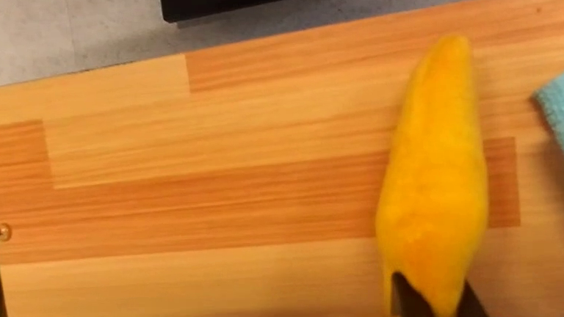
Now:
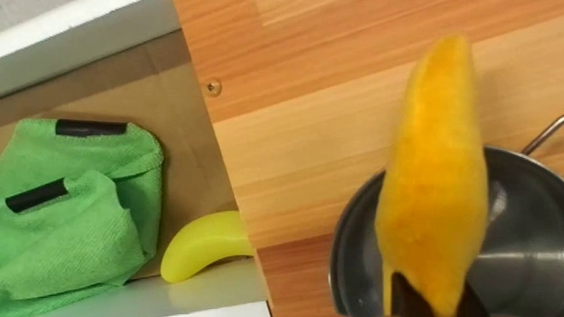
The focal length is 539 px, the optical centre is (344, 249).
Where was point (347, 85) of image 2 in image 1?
[123, 259]
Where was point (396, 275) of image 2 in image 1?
on the gripper
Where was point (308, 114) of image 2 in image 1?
[86, 276]
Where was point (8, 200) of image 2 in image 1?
out of view
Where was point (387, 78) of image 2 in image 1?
[158, 261]
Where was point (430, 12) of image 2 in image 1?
[200, 211]
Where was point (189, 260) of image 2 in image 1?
out of view
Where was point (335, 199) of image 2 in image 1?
out of view
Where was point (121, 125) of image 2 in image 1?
out of view
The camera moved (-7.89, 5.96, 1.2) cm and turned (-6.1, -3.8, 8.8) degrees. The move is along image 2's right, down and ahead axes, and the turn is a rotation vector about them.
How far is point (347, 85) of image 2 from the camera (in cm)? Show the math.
In image 1: (123, 259)
Lens distortion: small
Without the rotation = (123, 259) rotated by (6.1, 3.8, -8.8) degrees = (163, 232)
Parallax in x = 163 − 347 = -184 px
Pixels from centre = 163 − 344 = -181 px
Depth = (focal length × move right − pixels from centre × move ahead) ÷ parallax = (539 × (-7.89) − (-181) × 1.2) ÷ (-184) = (-4252.71 − (-217.2)) ÷ (-184) = -4035.51 ÷ (-184) = 21.9 cm
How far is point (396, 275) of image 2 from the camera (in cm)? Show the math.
In image 1: it moves with the camera, so can't triangulate
Depth ≈ 16.7 cm
